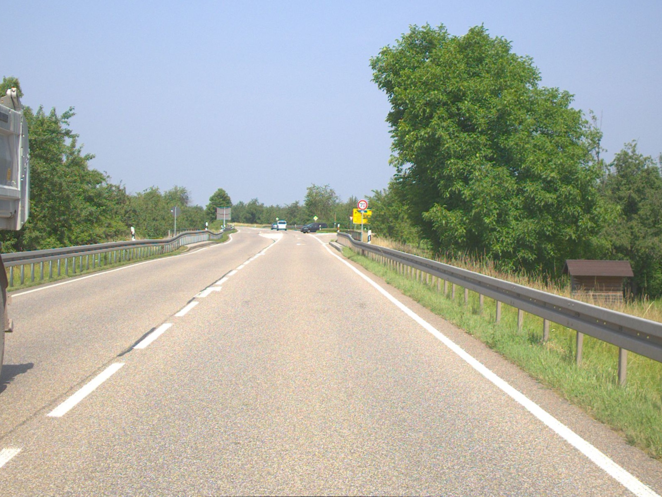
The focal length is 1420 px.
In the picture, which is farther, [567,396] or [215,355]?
[215,355]

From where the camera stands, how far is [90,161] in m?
54.6

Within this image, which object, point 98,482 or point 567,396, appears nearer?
point 98,482

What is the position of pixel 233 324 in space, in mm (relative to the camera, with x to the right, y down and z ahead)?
(-1409, 1102, 20548)

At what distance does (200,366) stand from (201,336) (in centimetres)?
375

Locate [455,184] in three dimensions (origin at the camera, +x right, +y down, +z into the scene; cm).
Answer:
(471, -242, 5391)

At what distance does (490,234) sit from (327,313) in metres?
32.0

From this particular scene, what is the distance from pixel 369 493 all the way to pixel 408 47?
161ft

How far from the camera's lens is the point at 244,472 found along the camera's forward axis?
857cm

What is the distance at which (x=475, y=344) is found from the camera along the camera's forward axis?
58.6 ft

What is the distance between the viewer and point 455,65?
5465 cm

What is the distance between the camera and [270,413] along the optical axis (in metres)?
11.3

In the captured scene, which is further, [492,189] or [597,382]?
[492,189]

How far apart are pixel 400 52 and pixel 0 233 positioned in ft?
143

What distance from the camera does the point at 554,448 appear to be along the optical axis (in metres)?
9.68

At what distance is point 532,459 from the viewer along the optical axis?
9220 millimetres

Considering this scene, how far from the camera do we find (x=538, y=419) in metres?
11.2

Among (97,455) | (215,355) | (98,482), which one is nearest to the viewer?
(98,482)

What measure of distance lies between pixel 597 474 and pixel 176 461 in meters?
2.65

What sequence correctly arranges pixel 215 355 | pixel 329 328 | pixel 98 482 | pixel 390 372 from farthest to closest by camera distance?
pixel 329 328 → pixel 215 355 → pixel 390 372 → pixel 98 482

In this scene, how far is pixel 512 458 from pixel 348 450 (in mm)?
1101

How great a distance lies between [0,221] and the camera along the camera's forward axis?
1220 centimetres

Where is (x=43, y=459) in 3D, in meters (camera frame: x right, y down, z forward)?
(-1.82, 1.33, 8.96)
